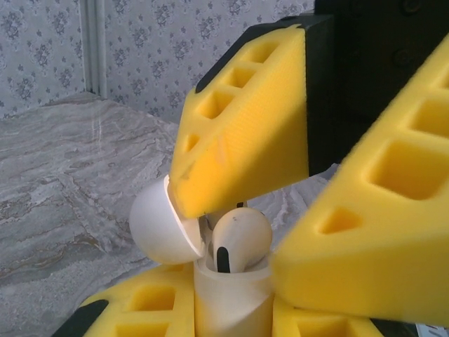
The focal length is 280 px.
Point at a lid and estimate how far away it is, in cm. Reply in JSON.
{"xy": [158, 224], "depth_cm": 6.0}
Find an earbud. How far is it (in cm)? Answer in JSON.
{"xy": [240, 234], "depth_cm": 6.8}
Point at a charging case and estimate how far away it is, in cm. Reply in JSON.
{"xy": [225, 298], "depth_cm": 6.1}
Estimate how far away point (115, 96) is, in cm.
80.9
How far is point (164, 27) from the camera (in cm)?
66.6
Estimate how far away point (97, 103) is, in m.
0.699
